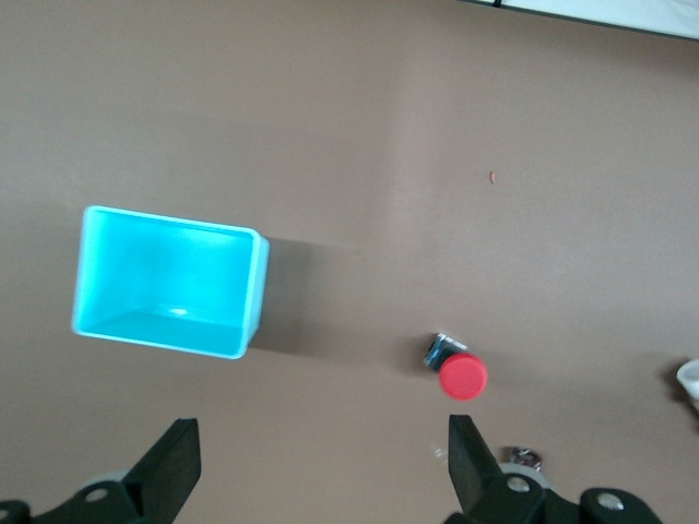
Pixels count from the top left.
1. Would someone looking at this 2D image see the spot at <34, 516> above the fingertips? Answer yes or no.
no
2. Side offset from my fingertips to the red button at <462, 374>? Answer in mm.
97 right
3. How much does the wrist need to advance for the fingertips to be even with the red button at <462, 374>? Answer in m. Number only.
0.169
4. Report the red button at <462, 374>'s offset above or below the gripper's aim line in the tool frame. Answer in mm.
39 down
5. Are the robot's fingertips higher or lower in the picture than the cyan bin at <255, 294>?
lower
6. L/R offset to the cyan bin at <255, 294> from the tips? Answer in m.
0.074 left
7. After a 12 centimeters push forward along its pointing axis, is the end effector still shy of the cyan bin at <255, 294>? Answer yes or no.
yes
